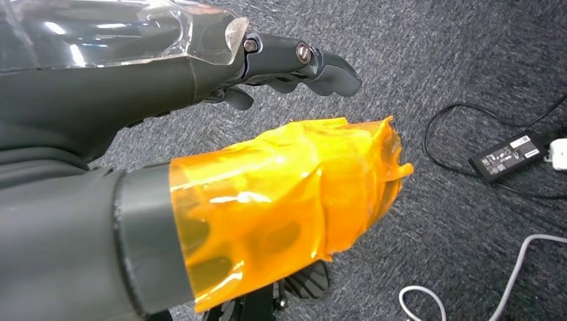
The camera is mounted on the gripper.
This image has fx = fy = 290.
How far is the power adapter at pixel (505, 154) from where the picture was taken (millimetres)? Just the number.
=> 523
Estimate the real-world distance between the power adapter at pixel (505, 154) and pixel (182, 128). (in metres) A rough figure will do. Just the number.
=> 0.77
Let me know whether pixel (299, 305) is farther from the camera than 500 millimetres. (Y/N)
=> Y
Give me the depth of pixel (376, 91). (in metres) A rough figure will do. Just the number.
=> 0.65
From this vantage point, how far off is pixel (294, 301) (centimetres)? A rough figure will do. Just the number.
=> 66
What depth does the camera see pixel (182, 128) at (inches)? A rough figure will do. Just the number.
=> 33
